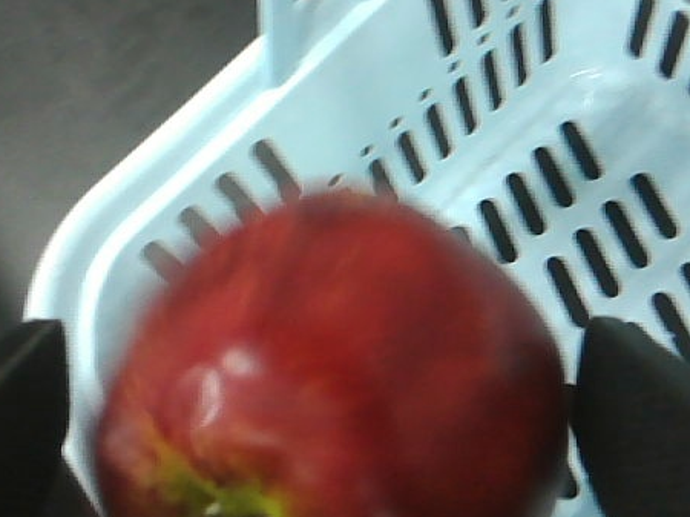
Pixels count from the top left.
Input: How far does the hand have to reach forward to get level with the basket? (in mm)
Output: 219mm
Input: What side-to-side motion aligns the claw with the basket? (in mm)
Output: right by 102mm
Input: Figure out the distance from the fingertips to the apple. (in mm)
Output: 27mm
